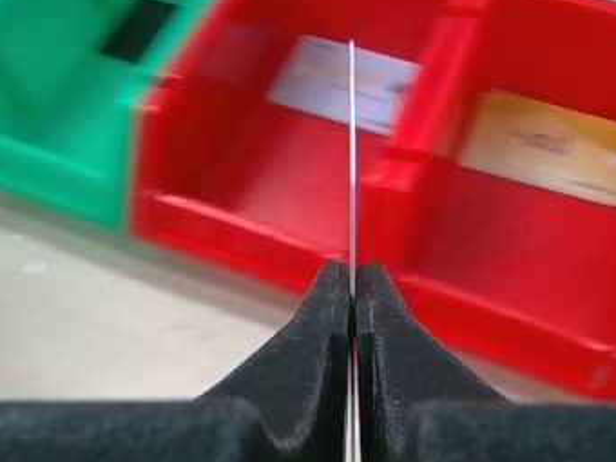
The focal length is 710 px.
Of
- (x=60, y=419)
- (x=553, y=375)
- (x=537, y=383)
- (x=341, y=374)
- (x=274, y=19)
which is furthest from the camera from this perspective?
(x=274, y=19)

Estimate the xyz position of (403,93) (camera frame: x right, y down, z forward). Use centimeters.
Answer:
(5.5, -7.9, 40.4)

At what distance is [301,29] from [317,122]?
0.065 metres

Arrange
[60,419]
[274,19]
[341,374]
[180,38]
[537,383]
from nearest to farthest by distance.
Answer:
[60,419] < [341,374] < [537,383] < [180,38] < [274,19]

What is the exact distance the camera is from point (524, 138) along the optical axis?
38.4 cm

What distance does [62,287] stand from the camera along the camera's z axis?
1.227ft

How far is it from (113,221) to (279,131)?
0.346 feet

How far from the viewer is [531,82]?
1.268 ft

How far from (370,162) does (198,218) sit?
104 millimetres

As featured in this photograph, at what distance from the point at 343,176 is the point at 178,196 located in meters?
0.087

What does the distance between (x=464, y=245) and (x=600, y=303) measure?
7.1 cm

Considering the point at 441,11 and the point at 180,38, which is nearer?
the point at 180,38

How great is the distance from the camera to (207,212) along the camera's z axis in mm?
330

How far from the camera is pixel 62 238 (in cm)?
38.8

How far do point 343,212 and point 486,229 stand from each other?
0.074m

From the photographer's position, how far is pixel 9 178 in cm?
36.6

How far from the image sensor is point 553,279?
1.128 feet

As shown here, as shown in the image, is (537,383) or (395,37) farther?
(395,37)

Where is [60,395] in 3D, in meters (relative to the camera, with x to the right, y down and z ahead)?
(-0.116, 0.077, 0.346)

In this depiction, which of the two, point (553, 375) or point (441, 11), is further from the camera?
point (441, 11)

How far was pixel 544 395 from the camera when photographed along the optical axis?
1.054ft

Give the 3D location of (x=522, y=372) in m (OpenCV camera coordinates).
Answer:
(0.094, 0.062, 0.307)

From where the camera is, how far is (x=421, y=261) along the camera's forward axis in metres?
0.354
